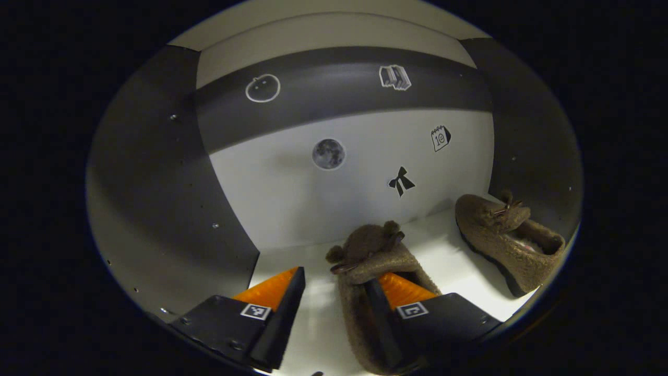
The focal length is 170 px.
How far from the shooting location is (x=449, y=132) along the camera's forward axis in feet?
0.649

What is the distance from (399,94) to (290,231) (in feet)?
0.898

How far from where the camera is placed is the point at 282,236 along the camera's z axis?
0.820ft

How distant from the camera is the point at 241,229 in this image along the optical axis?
22.9cm

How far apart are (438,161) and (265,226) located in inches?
11.49

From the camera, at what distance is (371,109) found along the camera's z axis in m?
0.178

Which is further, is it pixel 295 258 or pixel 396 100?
pixel 295 258

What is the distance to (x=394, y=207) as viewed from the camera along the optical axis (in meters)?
0.248

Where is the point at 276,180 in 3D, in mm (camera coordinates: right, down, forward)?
(-73, -16, 207)

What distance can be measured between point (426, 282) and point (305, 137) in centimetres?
21.2

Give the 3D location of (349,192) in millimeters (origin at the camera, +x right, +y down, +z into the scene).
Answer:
(22, 2, 228)

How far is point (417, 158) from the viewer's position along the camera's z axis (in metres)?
0.214

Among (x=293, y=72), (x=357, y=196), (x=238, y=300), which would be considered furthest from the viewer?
(x=357, y=196)

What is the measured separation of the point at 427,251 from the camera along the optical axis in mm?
200

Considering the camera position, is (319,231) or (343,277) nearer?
(343,277)

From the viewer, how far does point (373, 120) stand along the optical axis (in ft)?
0.606

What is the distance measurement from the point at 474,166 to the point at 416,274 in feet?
0.868

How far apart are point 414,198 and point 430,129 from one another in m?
0.125

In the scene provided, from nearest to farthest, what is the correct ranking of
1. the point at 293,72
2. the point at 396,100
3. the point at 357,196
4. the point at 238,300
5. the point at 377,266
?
the point at 238,300 < the point at 377,266 < the point at 293,72 < the point at 396,100 < the point at 357,196

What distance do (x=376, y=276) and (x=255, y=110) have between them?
0.231 metres

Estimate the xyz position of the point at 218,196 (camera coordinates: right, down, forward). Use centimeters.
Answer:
(-15.7, 0.8, 18.9)

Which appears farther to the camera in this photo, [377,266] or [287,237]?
[287,237]

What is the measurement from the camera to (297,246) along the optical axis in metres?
0.264
